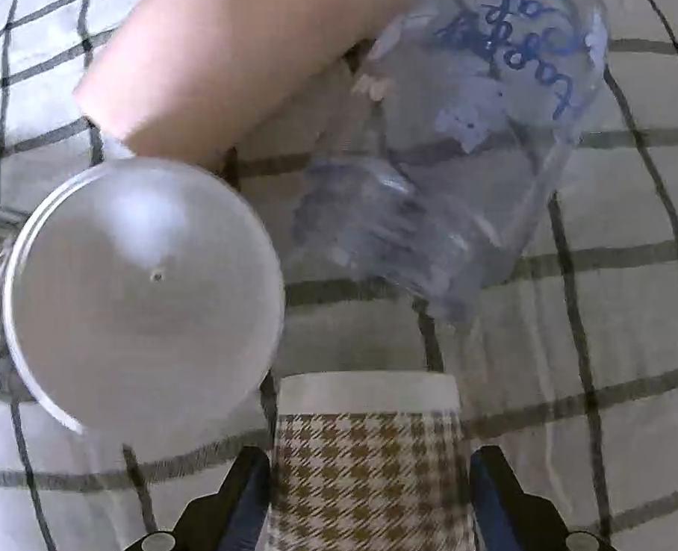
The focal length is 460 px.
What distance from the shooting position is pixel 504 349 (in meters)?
0.150

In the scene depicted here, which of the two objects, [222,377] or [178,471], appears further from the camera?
[178,471]

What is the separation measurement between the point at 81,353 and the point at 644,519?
201 millimetres

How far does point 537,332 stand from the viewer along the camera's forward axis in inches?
5.91

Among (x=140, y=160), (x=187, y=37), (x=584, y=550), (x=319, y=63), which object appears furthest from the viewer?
(x=319, y=63)

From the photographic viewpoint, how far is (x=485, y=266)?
111 millimetres

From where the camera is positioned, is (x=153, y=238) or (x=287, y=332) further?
(x=287, y=332)

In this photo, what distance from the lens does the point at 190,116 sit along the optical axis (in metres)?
0.126

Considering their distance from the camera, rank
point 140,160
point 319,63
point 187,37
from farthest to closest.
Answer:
point 319,63, point 187,37, point 140,160

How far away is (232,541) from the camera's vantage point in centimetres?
7.6

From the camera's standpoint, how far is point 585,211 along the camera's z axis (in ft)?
0.516

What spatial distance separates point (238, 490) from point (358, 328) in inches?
3.06

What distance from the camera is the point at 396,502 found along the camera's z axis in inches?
3.26

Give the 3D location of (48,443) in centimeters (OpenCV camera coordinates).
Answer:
(-12.2, 6.4, 15.3)

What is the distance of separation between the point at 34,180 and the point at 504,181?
0.195 metres

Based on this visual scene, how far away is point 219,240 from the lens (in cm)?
9.9

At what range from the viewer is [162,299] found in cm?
10.0

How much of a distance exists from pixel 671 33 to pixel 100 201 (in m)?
0.268

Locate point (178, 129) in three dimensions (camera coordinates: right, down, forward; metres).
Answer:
(-0.048, -0.044, 0.126)

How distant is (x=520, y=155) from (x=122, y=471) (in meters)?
0.169

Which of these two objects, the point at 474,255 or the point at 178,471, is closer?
the point at 474,255

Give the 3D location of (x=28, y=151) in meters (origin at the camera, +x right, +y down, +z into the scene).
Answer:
(-0.149, -0.065, 0.179)

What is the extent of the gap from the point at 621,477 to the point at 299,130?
7.13 inches
